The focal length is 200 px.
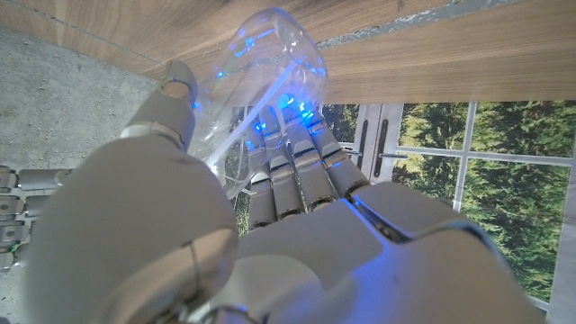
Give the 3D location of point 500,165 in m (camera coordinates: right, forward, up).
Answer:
(0.365, 0.338, 0.002)

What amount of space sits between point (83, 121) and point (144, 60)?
270 mm

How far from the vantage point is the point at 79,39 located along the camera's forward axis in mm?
451

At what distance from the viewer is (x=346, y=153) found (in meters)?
0.520

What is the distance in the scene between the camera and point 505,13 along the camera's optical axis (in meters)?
0.177

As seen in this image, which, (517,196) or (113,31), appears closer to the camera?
(517,196)

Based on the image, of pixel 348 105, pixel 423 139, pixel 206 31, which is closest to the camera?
pixel 206 31

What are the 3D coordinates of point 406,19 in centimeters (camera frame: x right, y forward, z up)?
(12.6, 20.7, 13.9)

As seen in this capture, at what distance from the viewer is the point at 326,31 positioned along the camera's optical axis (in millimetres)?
250

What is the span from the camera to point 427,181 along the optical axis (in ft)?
1.318

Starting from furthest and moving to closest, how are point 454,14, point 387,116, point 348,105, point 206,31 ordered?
point 348,105 → point 387,116 → point 206,31 → point 454,14

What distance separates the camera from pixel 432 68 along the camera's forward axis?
0.286m

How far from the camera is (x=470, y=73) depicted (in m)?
0.277

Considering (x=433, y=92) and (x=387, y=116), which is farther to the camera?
(x=387, y=116)

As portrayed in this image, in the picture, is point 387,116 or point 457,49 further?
point 387,116

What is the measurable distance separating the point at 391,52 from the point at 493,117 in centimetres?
24.2

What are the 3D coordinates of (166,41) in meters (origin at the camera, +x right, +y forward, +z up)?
(-0.219, 0.375, 0.214)

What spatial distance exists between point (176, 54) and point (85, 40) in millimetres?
226

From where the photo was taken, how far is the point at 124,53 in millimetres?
482

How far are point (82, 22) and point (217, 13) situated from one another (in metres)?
0.305

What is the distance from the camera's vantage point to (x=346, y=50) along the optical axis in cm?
28.3

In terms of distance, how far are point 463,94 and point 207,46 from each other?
0.449 meters

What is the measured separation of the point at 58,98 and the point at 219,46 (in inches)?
20.75
